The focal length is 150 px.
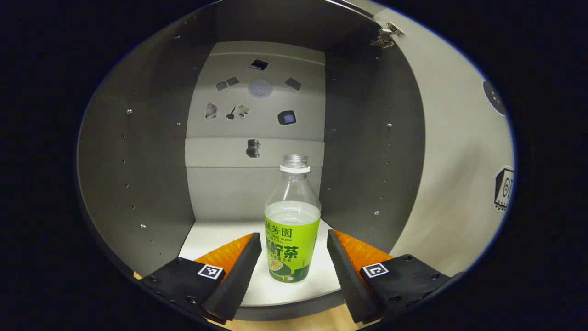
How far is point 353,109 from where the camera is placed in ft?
0.889

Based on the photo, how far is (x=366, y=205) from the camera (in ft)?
0.787

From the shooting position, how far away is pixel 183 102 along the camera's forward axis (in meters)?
0.229

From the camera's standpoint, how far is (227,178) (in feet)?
1.054

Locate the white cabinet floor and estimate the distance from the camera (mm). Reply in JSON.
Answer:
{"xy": [216, 239], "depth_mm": 261}

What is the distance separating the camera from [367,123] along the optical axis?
9.39 inches

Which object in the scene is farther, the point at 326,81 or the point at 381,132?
the point at 326,81

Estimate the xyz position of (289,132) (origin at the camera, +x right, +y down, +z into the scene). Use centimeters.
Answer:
(-0.9, -9.8, 35.3)

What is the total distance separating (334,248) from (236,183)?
0.282 meters

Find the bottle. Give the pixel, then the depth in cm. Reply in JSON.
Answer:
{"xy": [292, 230], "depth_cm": 13.7}

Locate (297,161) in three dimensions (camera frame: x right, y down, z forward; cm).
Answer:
(0.4, -0.7, 14.9)

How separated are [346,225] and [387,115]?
0.263 metres

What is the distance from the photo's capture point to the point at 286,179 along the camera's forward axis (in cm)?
15.1

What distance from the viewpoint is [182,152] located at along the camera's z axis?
0.873ft

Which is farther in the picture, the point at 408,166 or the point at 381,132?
the point at 381,132

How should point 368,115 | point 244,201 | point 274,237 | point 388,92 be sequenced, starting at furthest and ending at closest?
point 244,201
point 368,115
point 388,92
point 274,237

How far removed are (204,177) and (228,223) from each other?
0.152m

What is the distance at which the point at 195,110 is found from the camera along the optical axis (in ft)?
0.901

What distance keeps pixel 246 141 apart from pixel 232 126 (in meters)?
0.055
